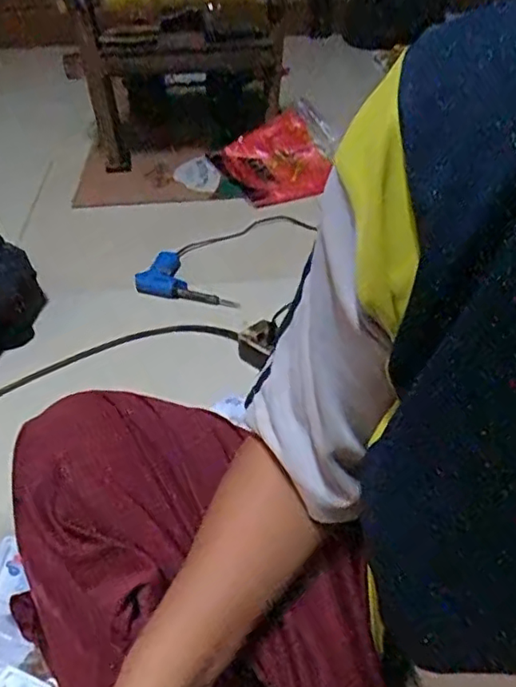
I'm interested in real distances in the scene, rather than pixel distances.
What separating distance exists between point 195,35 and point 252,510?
3.677 ft

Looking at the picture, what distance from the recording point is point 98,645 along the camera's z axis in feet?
1.32

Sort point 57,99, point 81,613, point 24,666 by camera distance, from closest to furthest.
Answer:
point 81,613, point 24,666, point 57,99

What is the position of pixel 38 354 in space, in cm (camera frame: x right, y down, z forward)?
(-32.4, 1.6, 89.7)

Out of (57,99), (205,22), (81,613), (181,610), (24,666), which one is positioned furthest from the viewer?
(205,22)

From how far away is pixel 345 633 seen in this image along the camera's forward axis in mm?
373

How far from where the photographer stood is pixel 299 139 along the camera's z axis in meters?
1.32

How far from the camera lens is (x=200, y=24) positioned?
1.21 meters

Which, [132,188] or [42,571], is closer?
[42,571]

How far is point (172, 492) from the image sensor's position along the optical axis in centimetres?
42.9

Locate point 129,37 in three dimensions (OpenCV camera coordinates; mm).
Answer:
(-248, -591, 1200)

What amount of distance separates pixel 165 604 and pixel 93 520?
105 millimetres

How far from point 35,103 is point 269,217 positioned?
44.8 centimetres

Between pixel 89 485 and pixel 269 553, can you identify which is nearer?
pixel 269 553

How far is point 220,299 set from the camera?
951 mm

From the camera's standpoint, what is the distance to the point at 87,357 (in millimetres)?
859

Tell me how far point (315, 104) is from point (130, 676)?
1.25 m

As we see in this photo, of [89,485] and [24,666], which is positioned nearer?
[89,485]

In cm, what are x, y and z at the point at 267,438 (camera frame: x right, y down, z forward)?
(0.6, 5.6, 35.6)

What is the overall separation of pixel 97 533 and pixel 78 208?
34.65 inches

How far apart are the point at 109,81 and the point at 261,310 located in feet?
1.97

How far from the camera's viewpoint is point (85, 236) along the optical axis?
116.7 centimetres

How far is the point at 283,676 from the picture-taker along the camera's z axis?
1.224 ft
